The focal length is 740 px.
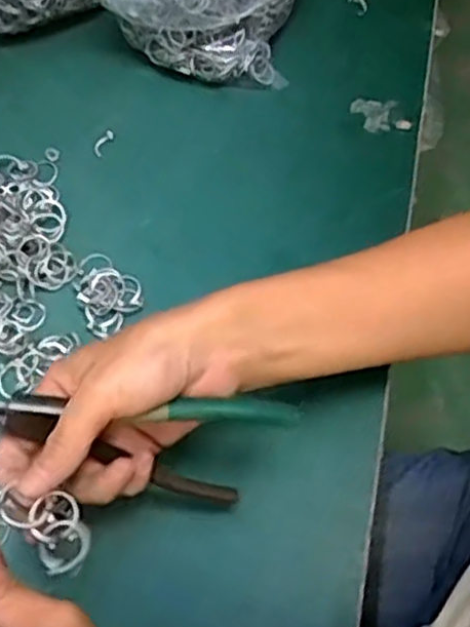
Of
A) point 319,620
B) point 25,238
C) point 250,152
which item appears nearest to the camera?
point 319,620

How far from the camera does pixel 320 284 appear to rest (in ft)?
1.21

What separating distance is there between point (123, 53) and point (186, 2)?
74mm

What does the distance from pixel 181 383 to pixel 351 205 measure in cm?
24.4

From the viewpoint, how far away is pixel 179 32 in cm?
52.7

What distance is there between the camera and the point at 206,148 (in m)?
0.53

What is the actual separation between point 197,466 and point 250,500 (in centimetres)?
3.6

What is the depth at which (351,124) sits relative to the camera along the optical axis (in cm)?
53.9

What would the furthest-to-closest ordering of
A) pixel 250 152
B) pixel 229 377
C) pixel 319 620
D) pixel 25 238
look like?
pixel 250 152
pixel 25 238
pixel 319 620
pixel 229 377

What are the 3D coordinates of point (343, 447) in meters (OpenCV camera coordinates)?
(0.062, 0.076, 0.426)

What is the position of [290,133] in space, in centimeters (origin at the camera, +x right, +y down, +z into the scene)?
(4.2, -13.4, 53.9)

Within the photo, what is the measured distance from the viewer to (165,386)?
333 millimetres

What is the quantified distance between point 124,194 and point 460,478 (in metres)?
0.32

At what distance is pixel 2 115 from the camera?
544 millimetres

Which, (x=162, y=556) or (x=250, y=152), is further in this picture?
(x=250, y=152)

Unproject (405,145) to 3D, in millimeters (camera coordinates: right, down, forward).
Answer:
(125, -123, 527)

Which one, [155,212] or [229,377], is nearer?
[229,377]

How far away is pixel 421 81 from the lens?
0.55m

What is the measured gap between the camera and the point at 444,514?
1.724 ft

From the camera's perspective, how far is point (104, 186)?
20.33 inches

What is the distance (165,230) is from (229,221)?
4.6cm

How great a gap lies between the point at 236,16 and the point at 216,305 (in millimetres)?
273
